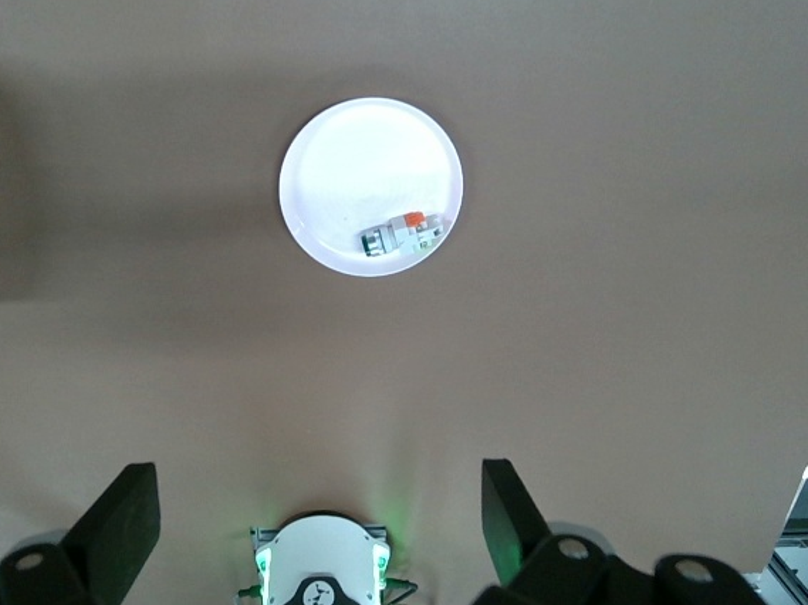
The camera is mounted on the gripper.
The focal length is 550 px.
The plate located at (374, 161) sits 0.432 m from the gripper's fingertips.
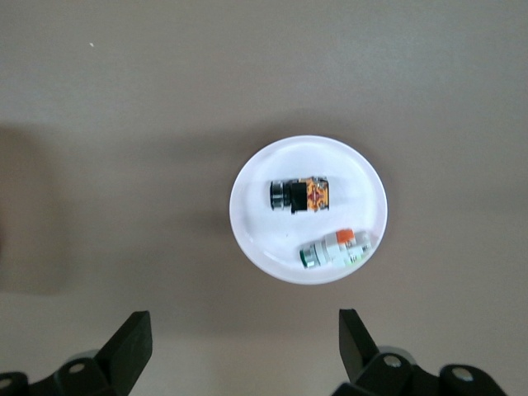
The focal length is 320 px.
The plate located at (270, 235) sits 0.248 m from the gripper's fingertips.
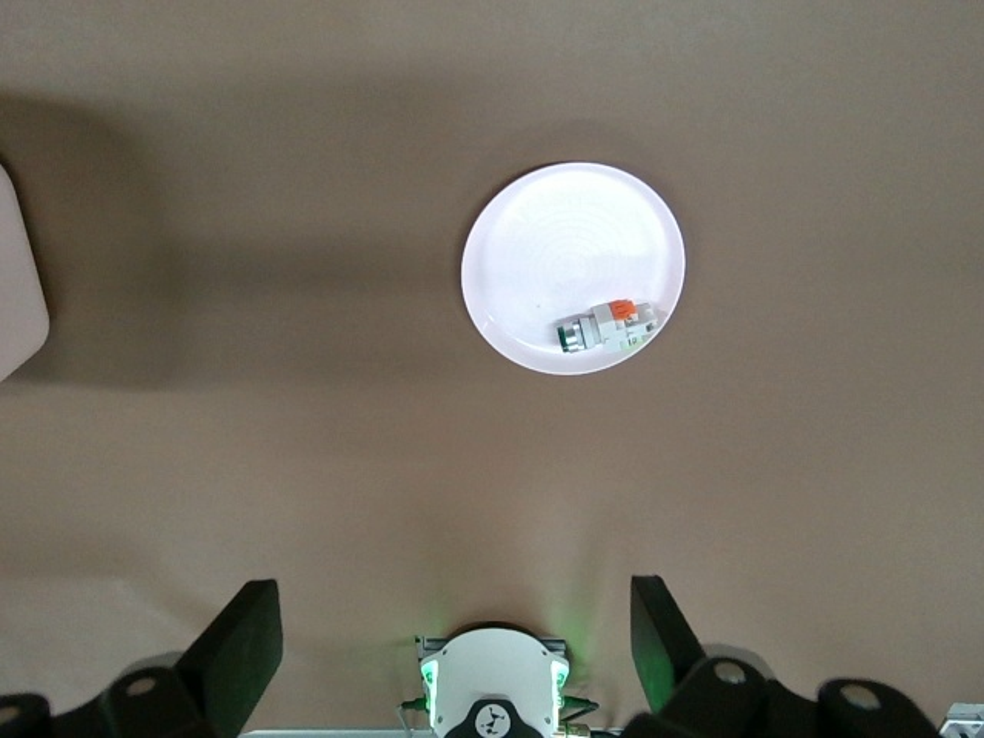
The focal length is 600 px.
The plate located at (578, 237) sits 0.384 m from the gripper's fingertips.
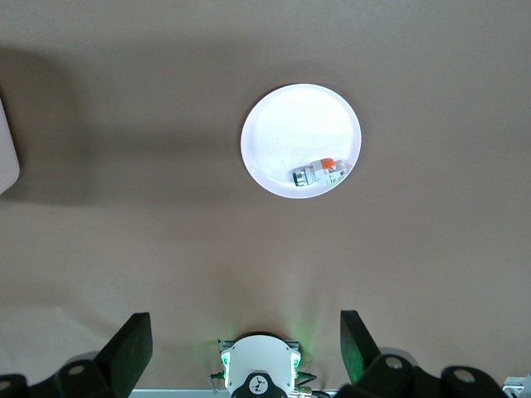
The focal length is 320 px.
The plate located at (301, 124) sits 0.383 m from the gripper's fingertips.
